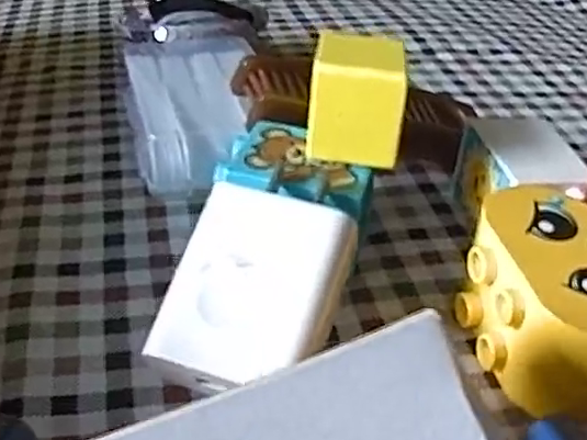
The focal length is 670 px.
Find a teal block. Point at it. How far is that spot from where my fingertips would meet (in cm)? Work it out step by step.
Where the fingertips would meet: pixel (277, 415), depth ≈ 13.1 cm
Teal block: pixel (293, 173), depth ≈ 18.0 cm
Ahead = object depth - fingertip depth = 18.0 - 13.1 = 4.9 cm
Right of the fingertips ≈ 0.4 cm
Down from the fingertips ≈ -5.3 cm
Distance = sqrt(ahead^2 + right^2 + down^2) = sqrt(4.9^2 + 0.4^2 + (-5.3)^2) = 7.2 cm
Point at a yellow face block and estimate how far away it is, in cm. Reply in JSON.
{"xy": [562, 303], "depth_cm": 14.5}
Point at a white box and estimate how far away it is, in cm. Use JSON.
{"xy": [251, 300], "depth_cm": 14.7}
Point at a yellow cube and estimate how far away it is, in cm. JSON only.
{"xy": [356, 97], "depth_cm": 17.1}
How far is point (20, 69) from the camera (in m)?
0.300
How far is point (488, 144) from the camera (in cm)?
20.2
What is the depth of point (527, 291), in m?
0.150
